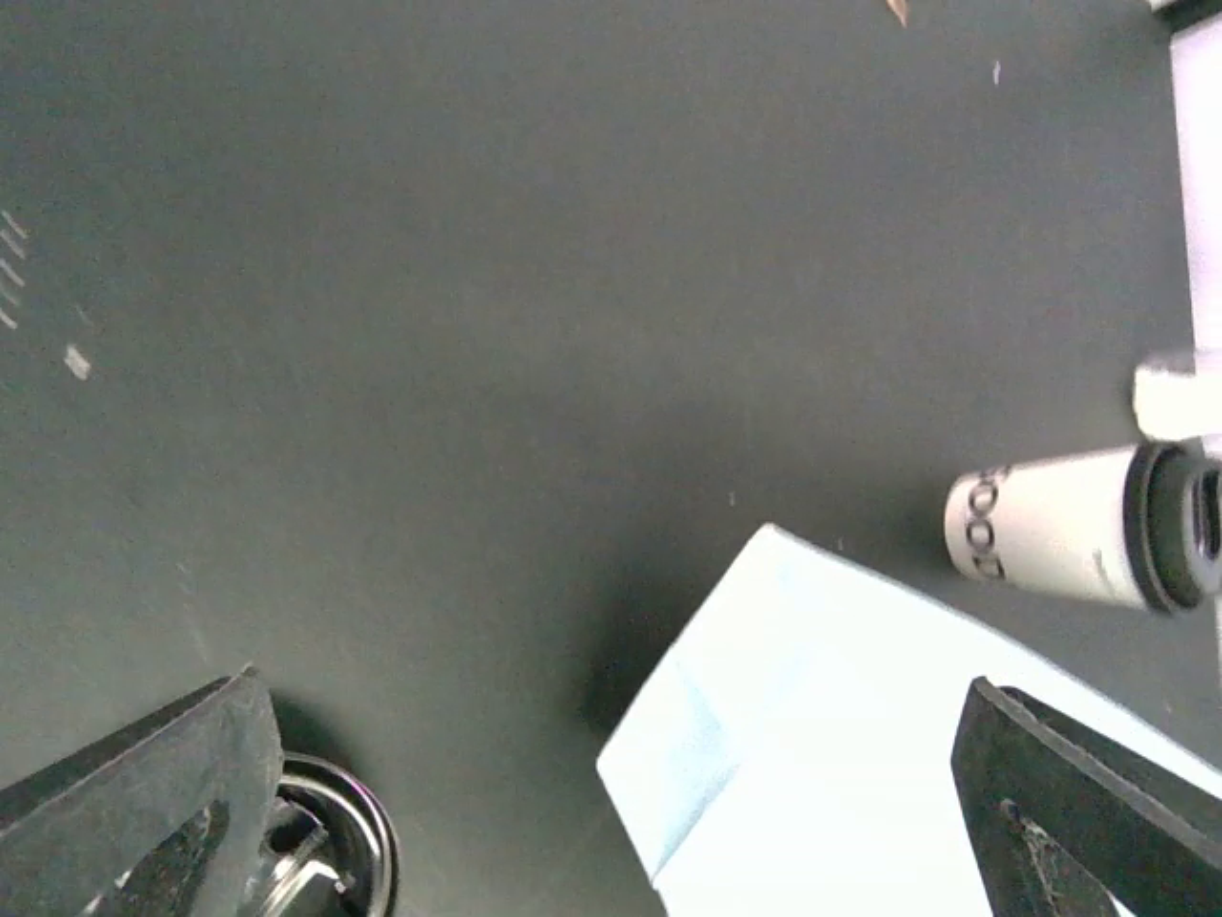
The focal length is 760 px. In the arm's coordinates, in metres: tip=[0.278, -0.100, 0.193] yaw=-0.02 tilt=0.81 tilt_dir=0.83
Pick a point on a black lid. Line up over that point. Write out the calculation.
Black lid: pixel (335, 841)
Spot straight below the gripper: (304, 621)
Error right in the image ≈ 0.009 m
Error up in the image ≈ -0.068 m
Image right, in the arm's axes = (cos(yaw), sin(yaw)) = (cos(-0.02), sin(-0.02)) = (1.000, -0.020)
Image up, in the arm's axes = (-sin(yaw), cos(yaw)) = (0.020, 1.000)
Move = error right × image right + error up × image up = 0.009 × (1.000, -0.020) + (-0.068) × (0.020, 1.000) = (0.008, -0.068) m
Goal = tip + move = (0.278, -0.100) + (0.008, -0.068) = (0.286, -0.168) m
Distance to move = √(0.008² + (-0.068)²) = 0.068 m
Lined up before the move (within 0.02 m)? 0.068 ≥ 0.02, so no
